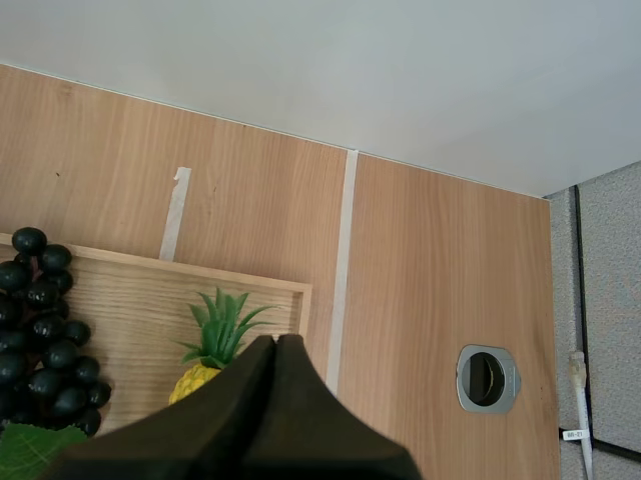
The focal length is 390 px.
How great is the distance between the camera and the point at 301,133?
39.5cm

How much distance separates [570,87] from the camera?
0.28 metres

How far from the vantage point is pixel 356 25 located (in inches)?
9.82

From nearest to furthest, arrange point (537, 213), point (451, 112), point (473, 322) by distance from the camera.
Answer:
point (451, 112), point (473, 322), point (537, 213)

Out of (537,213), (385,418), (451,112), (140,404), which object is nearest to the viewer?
(140,404)

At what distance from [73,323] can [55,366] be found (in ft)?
0.11

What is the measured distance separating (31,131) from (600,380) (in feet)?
1.93

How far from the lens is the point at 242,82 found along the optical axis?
324 mm

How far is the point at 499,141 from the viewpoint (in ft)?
1.21

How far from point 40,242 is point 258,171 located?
189mm

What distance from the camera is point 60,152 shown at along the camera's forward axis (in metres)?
0.33

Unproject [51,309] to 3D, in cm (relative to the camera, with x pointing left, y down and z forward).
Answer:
(19.9, 4.8, 28.1)

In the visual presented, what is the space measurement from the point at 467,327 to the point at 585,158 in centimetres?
20.7

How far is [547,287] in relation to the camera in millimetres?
457

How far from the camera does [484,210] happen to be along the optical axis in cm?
45.1

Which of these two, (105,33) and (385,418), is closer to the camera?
(105,33)

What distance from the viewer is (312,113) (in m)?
0.36

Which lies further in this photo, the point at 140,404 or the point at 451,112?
the point at 451,112

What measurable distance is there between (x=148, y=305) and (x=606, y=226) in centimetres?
46.3

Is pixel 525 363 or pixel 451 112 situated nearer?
pixel 451 112

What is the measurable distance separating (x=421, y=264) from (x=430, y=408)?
0.14m

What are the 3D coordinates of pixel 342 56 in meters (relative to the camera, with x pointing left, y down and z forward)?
(-0.014, -0.136, 0.279)

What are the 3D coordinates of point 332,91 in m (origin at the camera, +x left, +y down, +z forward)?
(-0.007, -0.127, 0.322)
